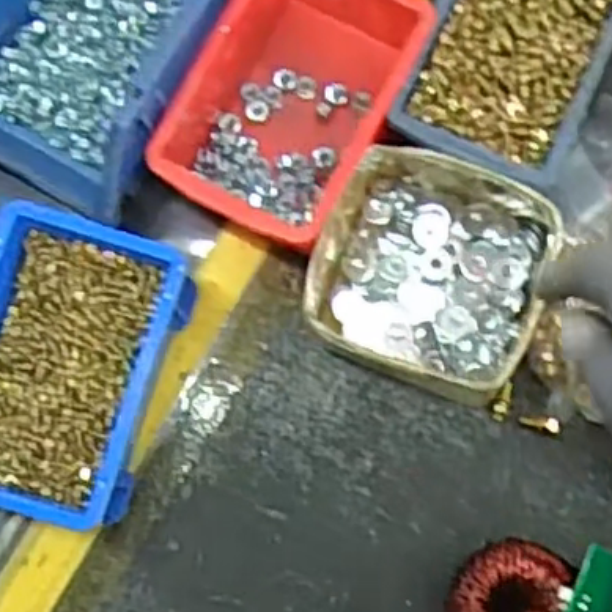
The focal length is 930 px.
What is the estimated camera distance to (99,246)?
19.30 inches

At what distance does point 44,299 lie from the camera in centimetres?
49.1

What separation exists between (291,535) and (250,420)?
0.067m

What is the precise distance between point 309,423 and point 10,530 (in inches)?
6.64

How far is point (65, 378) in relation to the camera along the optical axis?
1.574 ft

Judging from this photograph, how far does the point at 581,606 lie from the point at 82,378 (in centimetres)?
26.8

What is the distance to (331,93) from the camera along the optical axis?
1.760 ft

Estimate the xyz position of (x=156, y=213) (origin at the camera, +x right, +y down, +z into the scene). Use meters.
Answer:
(-0.085, -0.052, 0.549)

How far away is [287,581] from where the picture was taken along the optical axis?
0.486 metres

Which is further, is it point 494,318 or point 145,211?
point 145,211

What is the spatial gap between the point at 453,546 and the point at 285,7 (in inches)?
12.23

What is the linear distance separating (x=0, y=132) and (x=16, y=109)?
0.073 ft

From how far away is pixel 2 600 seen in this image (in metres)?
0.488

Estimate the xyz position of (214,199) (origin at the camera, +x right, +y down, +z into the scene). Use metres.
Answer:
(-0.046, -0.054, 0.490)

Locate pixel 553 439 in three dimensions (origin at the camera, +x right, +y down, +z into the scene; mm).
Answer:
(134, 72, 492)

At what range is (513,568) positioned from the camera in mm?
441

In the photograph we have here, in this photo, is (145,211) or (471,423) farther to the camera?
(145,211)

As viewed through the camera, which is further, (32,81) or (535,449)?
(32,81)

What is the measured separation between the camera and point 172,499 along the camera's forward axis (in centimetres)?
49.9

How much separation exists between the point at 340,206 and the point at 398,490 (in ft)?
0.502

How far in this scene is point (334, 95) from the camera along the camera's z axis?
0.536m
